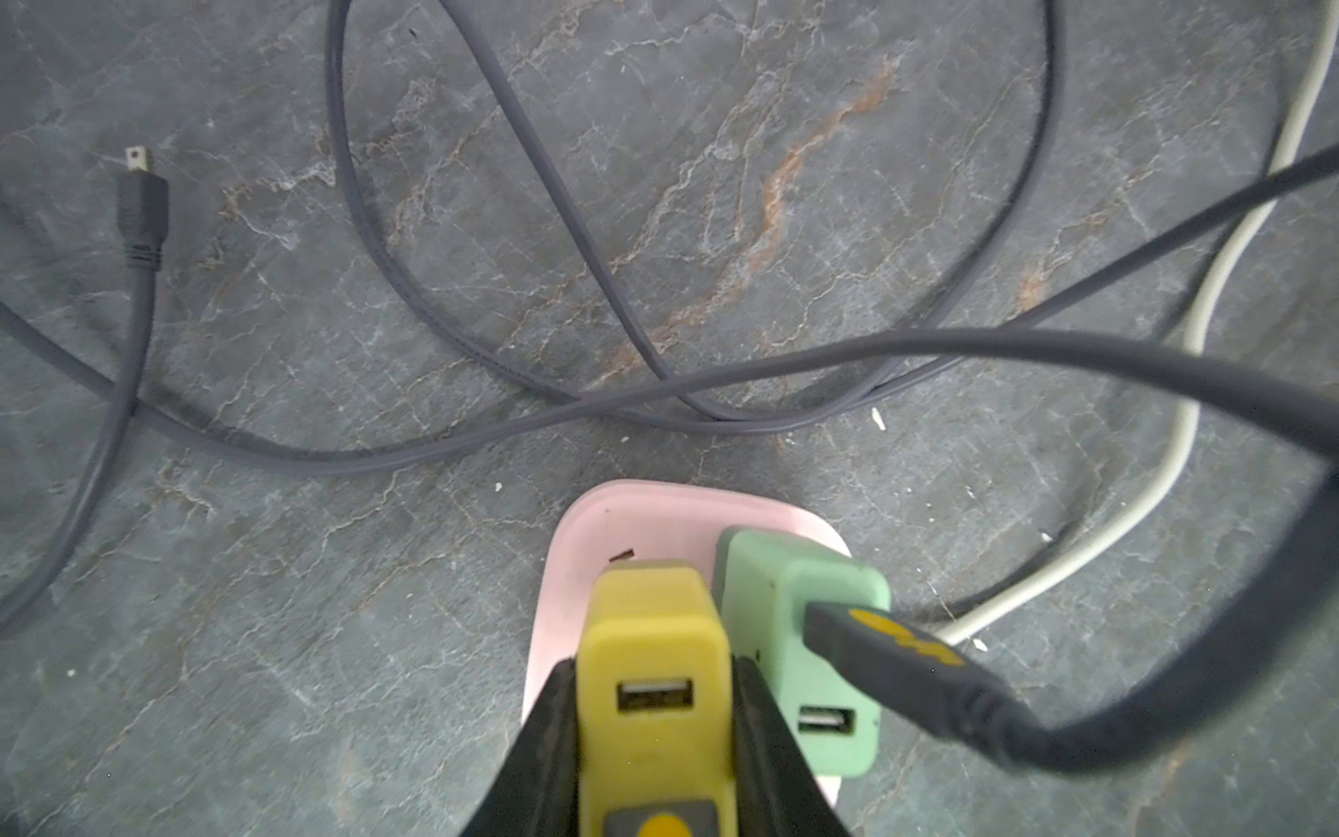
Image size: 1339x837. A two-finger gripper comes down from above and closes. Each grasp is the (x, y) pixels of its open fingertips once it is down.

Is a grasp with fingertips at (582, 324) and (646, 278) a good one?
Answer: Yes

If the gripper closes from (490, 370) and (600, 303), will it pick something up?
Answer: No

